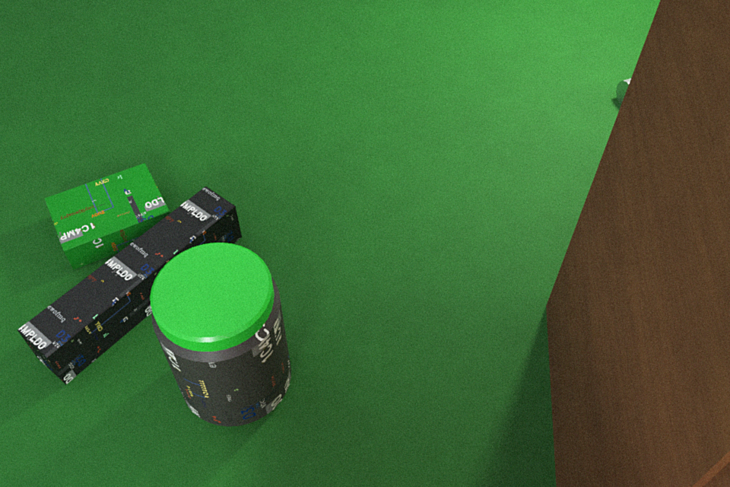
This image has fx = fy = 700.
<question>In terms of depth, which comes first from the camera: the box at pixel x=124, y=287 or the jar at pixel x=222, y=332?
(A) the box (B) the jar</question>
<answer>B</answer>
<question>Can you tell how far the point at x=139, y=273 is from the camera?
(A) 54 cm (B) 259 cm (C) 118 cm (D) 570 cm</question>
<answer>A</answer>
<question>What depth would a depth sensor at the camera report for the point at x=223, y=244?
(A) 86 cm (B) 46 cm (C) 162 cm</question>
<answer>B</answer>
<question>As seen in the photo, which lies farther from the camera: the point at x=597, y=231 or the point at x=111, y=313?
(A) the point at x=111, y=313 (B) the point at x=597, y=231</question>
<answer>A</answer>
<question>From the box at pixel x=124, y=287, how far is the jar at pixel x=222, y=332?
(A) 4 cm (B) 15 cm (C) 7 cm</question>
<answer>B</answer>
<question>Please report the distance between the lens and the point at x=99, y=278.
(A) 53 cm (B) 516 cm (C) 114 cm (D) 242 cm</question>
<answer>A</answer>
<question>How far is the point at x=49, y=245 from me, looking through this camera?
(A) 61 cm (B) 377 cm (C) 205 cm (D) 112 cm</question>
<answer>A</answer>
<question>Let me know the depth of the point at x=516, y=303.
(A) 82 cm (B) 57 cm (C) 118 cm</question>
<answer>B</answer>
